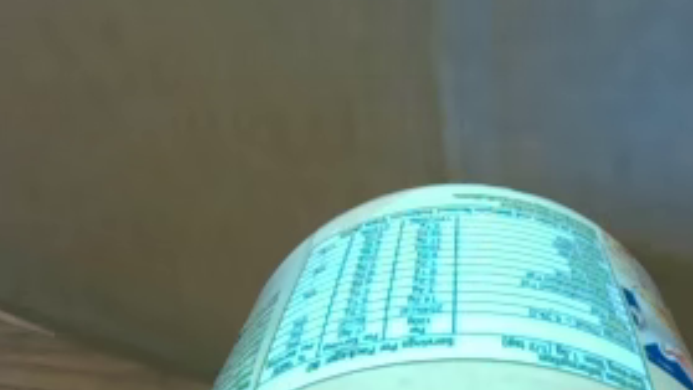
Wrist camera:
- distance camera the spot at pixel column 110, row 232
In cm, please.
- 32.7 cm
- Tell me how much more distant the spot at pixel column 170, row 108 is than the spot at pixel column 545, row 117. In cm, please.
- 7.3 cm
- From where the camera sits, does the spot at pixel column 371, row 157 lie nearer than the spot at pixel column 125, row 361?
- Yep
